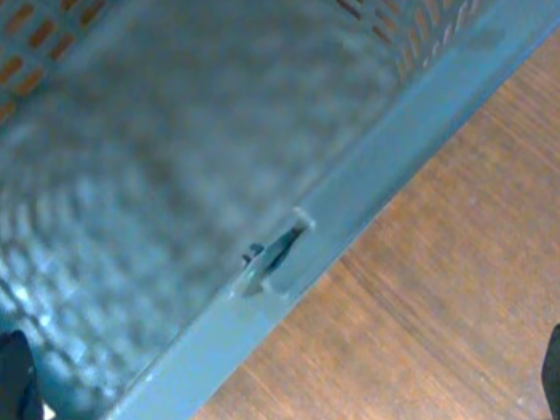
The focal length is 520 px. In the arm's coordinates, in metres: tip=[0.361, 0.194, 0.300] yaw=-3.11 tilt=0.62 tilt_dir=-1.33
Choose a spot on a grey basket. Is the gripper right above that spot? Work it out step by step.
Grey basket: at (166, 67)
Going straight down, the gripper lands at: (353, 278)
Offset right in the picture ≈ -0.144 m
Offset up in the picture ≈ 0.164 m
Picture right, in the arm's axes = (cos(yaw), sin(yaw)) = (cos(-3.11), sin(-3.11)) = (-1.000, -0.032)
Picture up, in the arm's axes = (-sin(yaw), cos(yaw)) = (0.032, -1.000)
Move = offset right · picture right + offset up · picture up = -0.144 · (-1.000, -0.032) + 0.164 · (0.032, -1.000) = (0.149, -0.159) m
Target = tip + move = (0.361, 0.194) + (0.149, -0.159) = (0.510, 0.035) m
Distance to move = √(0.149² + (-0.159)²) = 0.218 m
Lined up (within 0.02 m)? 0.218 ≥ 0.02, so no
